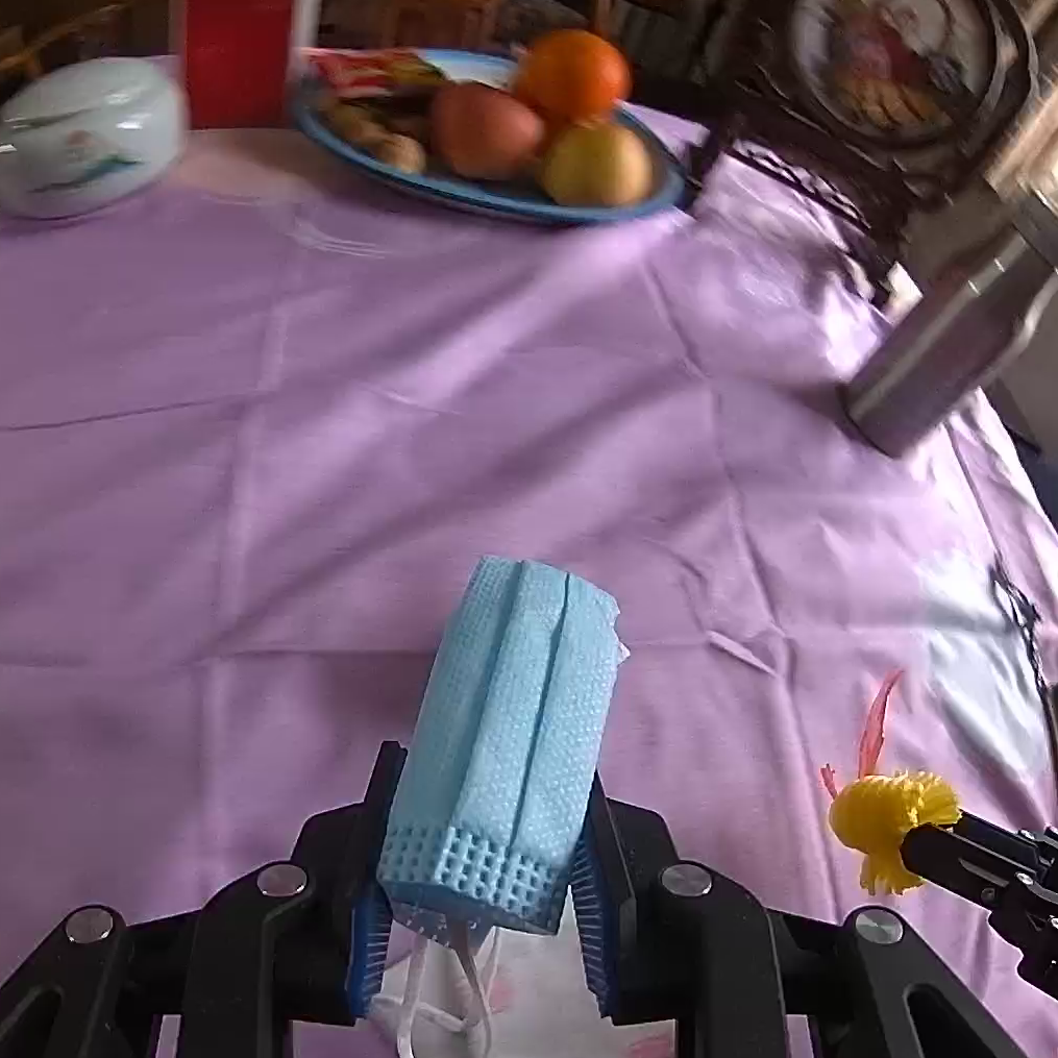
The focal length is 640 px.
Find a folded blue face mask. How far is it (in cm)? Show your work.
Position in the image: (513, 729)
Endpoints: (413, 732), (593, 775)
Span in pixels = √((593 - 413)² + (775 - 732)²) = 185 px
Physical span ≈ 3.1 cm
Depth = focal length × physical span / span in pixels = 640 × 3.1 / 185 = 10.7 cm
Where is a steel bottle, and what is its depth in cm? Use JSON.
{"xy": [959, 343], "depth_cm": 28.3}
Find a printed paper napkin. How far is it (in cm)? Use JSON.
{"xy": [547, 1057], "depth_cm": 17.3}
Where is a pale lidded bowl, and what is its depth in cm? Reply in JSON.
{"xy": [82, 150], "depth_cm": 25.0}
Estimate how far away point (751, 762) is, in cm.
24.2
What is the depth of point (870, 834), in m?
0.183
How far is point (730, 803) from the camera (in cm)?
23.2
